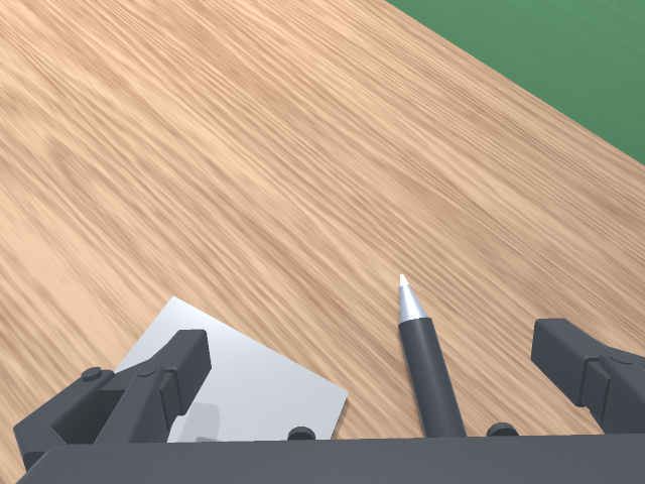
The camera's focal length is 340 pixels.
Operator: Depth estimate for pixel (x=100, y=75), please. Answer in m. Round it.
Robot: About 0.23 metres.
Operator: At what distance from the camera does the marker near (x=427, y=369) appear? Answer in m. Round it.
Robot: About 0.16 metres.
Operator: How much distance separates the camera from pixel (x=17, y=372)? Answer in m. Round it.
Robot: About 0.14 metres.
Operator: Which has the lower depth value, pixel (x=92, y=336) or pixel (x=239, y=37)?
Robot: Pixel (x=92, y=336).
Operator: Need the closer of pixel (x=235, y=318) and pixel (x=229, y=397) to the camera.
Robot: Pixel (x=229, y=397).
